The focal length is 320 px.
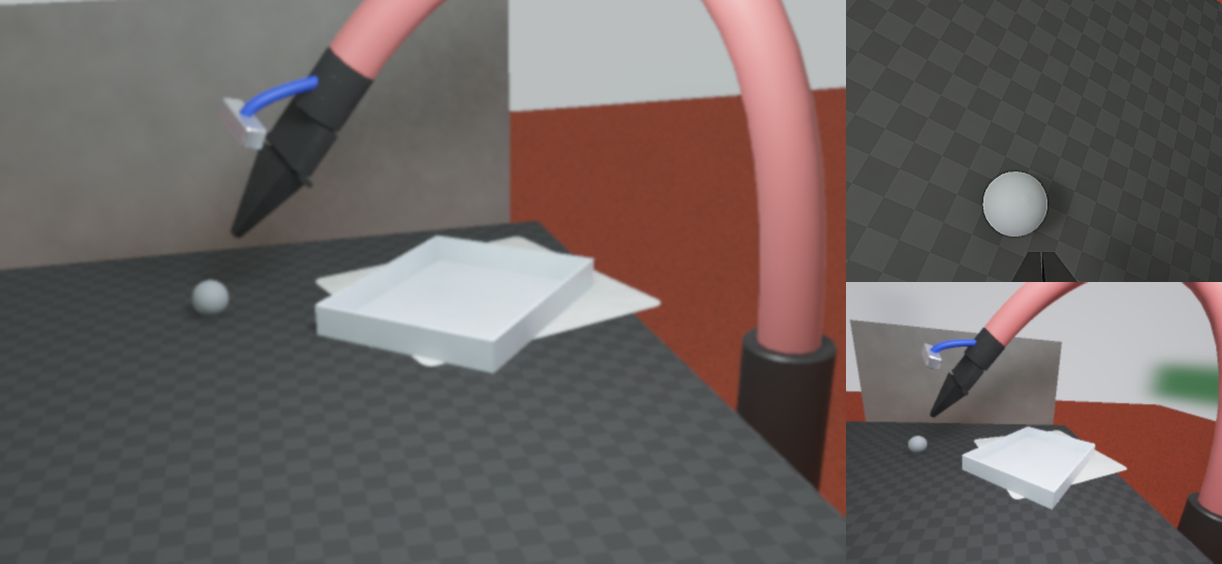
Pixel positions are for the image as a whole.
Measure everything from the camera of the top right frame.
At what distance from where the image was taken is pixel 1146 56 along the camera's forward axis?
0.33 meters

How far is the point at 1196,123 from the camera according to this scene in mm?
324

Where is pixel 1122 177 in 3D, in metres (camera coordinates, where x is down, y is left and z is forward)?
(0.030, -0.074, 0.272)

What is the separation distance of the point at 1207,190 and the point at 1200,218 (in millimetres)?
30

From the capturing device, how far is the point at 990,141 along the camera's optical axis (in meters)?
0.24

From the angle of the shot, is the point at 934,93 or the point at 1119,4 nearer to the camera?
the point at 934,93

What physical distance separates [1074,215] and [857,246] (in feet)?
0.48

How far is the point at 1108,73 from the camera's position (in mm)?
300

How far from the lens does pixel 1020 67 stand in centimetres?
26.8

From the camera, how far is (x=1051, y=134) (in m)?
0.26

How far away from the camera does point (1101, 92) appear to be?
0.955 feet

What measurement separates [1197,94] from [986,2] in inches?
8.84

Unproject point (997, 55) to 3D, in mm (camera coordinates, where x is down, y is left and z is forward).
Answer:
(-68, 29, 263)

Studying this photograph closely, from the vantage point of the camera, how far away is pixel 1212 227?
0.29 meters

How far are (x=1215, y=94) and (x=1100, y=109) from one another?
0.15 metres

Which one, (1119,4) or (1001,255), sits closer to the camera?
(1001,255)
